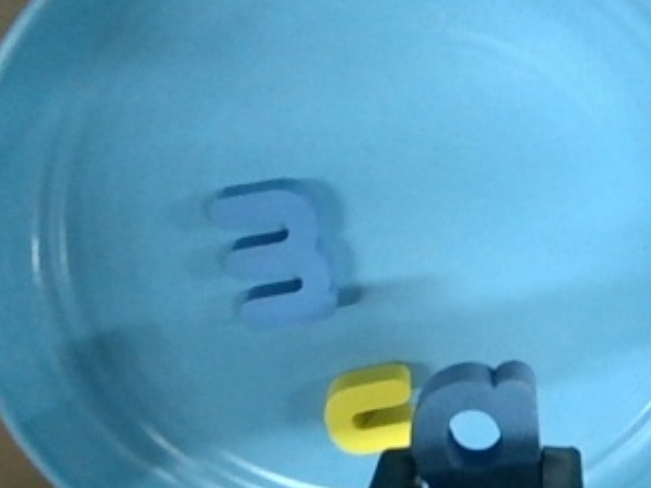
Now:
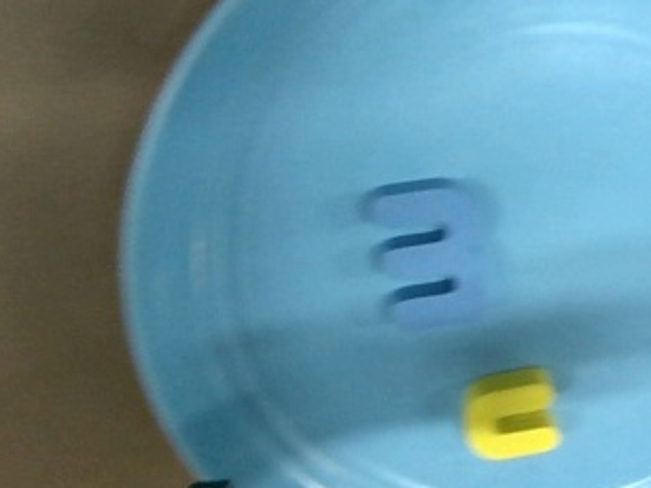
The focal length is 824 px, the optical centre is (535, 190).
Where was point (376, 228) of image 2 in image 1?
[220, 228]
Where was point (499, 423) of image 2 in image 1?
[358, 418]
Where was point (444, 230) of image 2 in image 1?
[287, 230]
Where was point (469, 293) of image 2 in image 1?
[312, 292]
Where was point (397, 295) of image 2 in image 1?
[248, 295]
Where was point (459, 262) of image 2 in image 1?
[300, 261]
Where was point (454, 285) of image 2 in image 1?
[301, 284]
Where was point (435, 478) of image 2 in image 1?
[299, 474]
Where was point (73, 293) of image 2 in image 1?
out of view
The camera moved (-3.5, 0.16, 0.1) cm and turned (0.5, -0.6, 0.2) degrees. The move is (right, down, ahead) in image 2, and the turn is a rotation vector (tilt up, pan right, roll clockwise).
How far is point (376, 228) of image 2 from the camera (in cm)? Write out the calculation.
Match in image 1: (220, 228)
Lens distortion: small
Without the rotation = (220, 228) rotated by (-0.5, 0.6, -0.2) degrees = (230, 236)
Disparity in x = 230 - 376 = -146 px
Pixels from centre = 230 - 535 = -305 px
Depth = (focal length * move right - pixels from centre * move ahead) / disparity = (824 * (-3.5) - (-305) * 0.1) / (-146) = (-2884 - (-30.5)) / (-146) = -2853.5 / (-146) = 19.5 cm
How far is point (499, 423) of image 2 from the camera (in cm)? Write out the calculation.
Match in image 1: (358, 418)
Lens distortion: small
Without the rotation = (358, 418) rotated by (-0.5, 0.6, -0.2) degrees = (367, 426)
Disparity in x = 367 - 499 = -132 px
Pixels from centre = 367 - 535 = -168 px
Depth = (focal length * move right - pixels from centre * move ahead) / disparity = (824 * (-3.5) - (-168) * 0.1) / (-132) = (-2884 - (-16.8)) / (-132) = -2867.2 / (-132) = 21.7 cm
